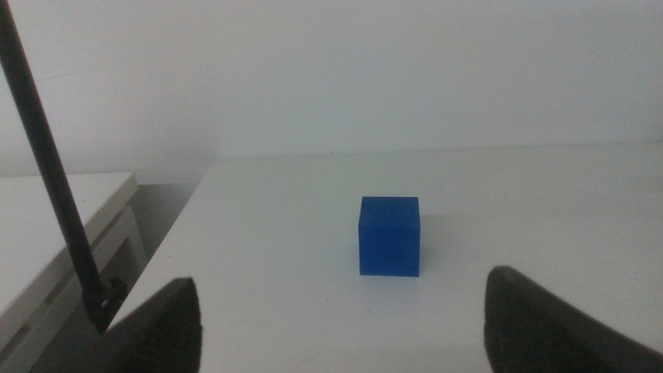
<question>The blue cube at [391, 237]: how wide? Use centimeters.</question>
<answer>5.0 cm</answer>
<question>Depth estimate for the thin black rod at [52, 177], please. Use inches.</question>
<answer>16.2 in</answer>
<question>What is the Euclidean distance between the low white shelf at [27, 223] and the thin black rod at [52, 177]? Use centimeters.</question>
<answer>15.8 cm</answer>
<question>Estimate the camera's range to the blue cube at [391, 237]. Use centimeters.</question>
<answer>38.9 cm</answer>
